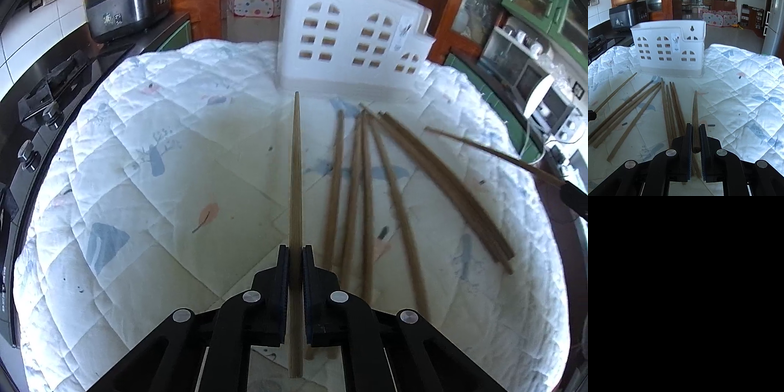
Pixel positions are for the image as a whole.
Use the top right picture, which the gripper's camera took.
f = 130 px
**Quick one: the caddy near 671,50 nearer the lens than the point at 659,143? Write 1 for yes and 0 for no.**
0

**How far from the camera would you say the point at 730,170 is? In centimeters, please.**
~6.1 centimeters

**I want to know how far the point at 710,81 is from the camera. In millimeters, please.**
~344 millimeters

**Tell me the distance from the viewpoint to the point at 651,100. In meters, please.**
~0.301 meters

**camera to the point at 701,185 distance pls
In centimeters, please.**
~16.8 centimeters

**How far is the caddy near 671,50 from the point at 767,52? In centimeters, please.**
~202.4 centimeters

